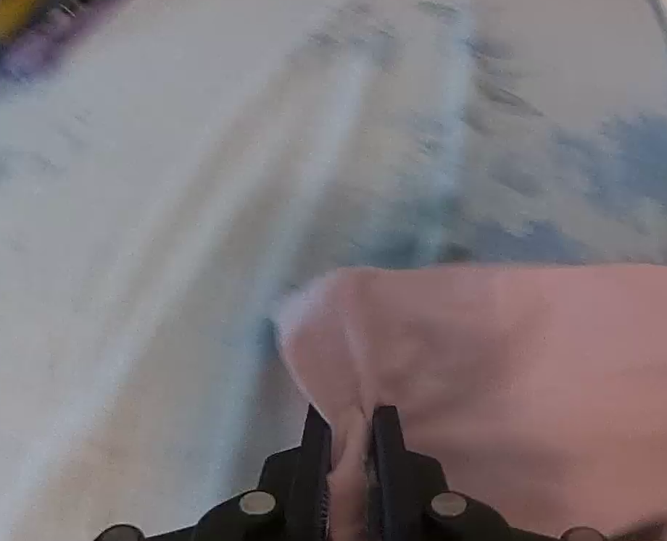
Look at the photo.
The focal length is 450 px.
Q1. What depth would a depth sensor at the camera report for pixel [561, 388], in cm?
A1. Its depth is about 12.5 centimetres.

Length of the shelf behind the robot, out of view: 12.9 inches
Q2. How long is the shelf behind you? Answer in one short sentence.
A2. The shelf behind me is 12.9 inches long.

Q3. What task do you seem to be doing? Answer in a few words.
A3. Handling or folding pink cloth

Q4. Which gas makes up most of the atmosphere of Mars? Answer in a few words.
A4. Carbon dioxide

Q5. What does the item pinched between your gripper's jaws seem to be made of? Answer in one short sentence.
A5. It seems to be made of soft fabric.

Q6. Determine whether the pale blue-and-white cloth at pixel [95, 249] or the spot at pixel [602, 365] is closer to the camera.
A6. The nearer one is the spot at pixel [602, 365].

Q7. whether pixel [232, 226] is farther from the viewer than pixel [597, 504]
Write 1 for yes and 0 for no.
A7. 1

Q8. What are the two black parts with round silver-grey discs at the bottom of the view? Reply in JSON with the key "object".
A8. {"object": "gripper jaws"}

